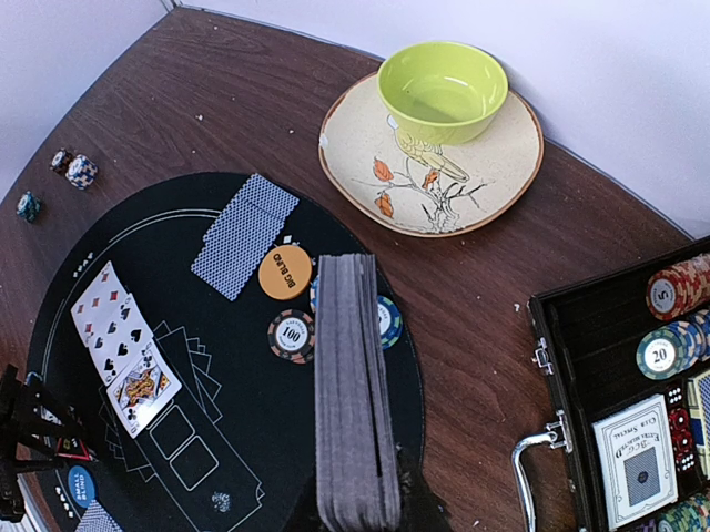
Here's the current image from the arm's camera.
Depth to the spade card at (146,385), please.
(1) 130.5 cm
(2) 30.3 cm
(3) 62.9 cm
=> 2
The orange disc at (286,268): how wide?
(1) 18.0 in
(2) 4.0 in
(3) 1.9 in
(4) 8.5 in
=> 3
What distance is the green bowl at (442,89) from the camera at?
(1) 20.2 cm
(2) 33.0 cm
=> 2
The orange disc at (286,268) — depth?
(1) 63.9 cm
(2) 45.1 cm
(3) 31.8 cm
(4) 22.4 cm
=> 3
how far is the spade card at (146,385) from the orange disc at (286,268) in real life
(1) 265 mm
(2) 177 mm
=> 2
